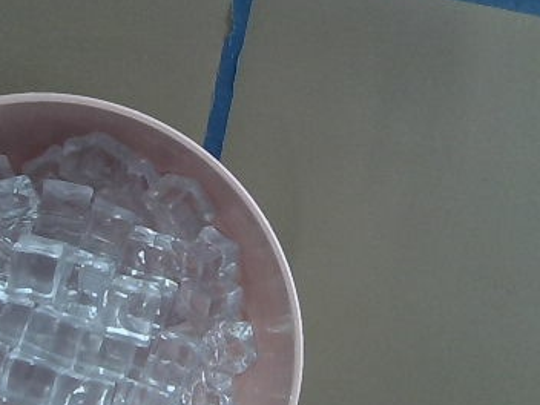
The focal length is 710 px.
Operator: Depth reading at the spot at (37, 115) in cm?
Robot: Maybe 28 cm.
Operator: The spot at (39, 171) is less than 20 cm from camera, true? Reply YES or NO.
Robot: NO
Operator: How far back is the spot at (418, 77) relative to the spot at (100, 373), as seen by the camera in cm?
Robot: The spot at (418, 77) is farther by 6 cm.
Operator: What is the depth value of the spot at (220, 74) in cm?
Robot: It's 37 cm away.
